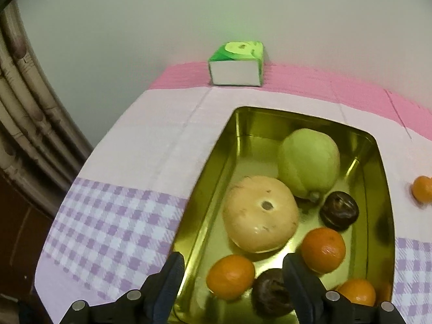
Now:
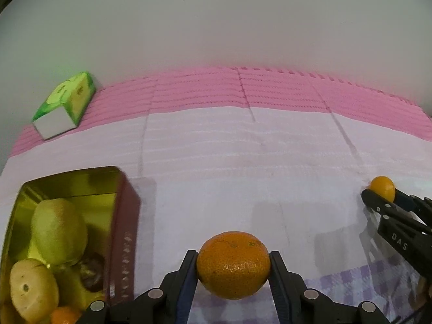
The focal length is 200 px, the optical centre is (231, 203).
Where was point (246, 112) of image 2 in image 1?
[404, 130]
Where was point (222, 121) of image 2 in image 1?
[394, 130]
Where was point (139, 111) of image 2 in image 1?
[329, 98]
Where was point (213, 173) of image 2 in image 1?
[400, 164]
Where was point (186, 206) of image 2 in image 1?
[391, 180]
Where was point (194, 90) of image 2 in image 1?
[365, 98]
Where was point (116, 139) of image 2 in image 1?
[320, 112]
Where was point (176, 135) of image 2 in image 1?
[369, 129]
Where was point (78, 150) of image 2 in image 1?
[277, 106]
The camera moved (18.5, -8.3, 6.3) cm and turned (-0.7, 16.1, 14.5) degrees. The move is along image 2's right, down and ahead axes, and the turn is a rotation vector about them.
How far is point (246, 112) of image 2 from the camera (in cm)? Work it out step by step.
Same point in image 1: (404, 130)
Lens distortion: too large to triangulate
Estimated depth: about 27.0 cm
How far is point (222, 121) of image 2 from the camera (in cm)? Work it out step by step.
Same point in image 1: (394, 130)
Lens distortion: too large to triangulate
Estimated depth: about 25.9 cm
